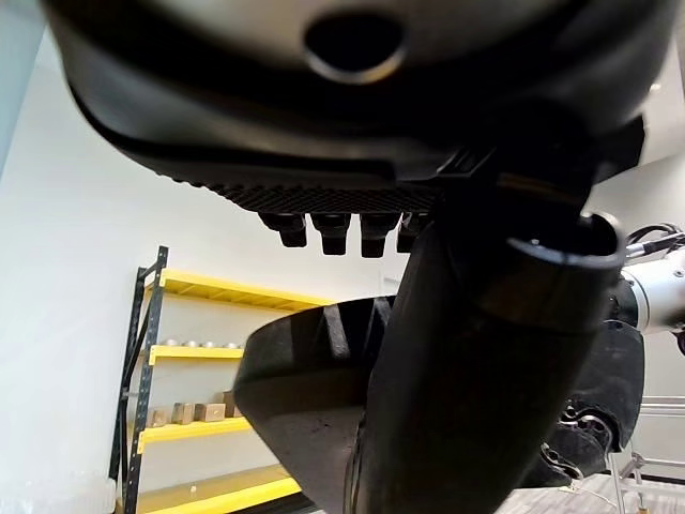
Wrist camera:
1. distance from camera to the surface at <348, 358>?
Estimated at 3.8 inches.
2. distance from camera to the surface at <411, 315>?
Estimated at 2.8 inches.
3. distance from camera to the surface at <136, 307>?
Estimated at 57.6 inches.
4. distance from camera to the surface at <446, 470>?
Estimated at 2.8 inches.
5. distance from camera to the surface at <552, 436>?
Estimated at 6.6 inches.
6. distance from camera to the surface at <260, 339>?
Estimated at 4.3 inches.
